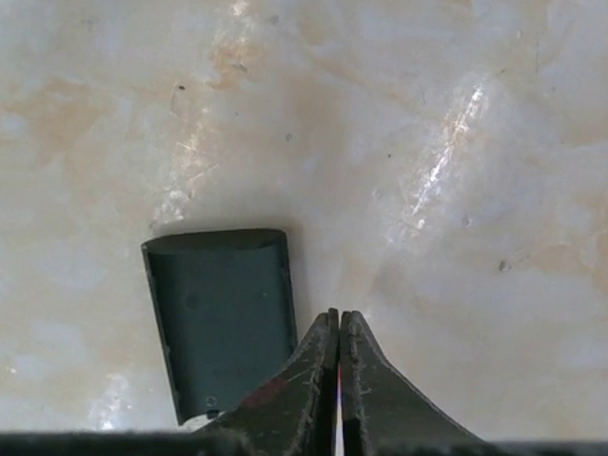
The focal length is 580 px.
Along the camera's viewing axis, point (110, 128) is 15.8 centimetres out.
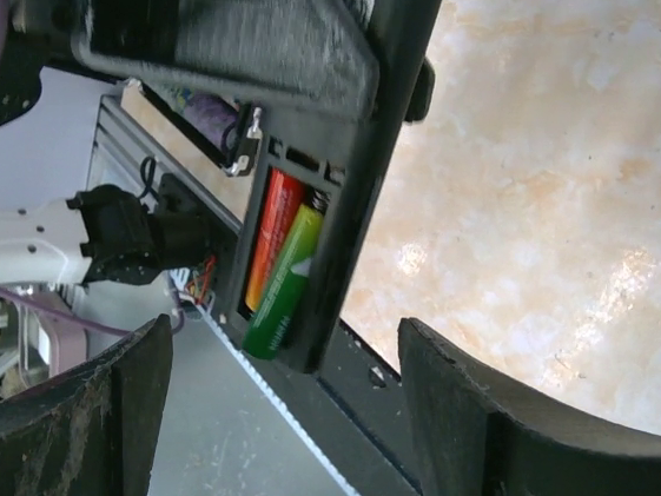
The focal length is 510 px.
Along the camera's viewing axis, point (416, 8) is 10.5 centimetres out.
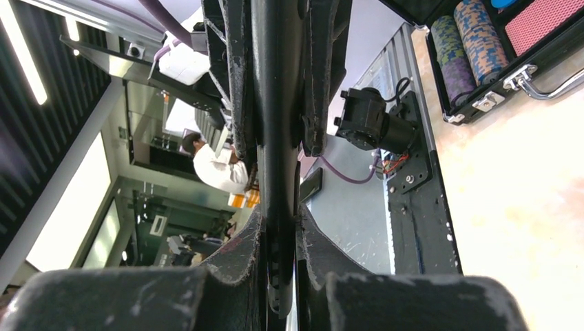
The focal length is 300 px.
Along the camera's viewing axis, point (373, 23) is 68.5 centimetres out.
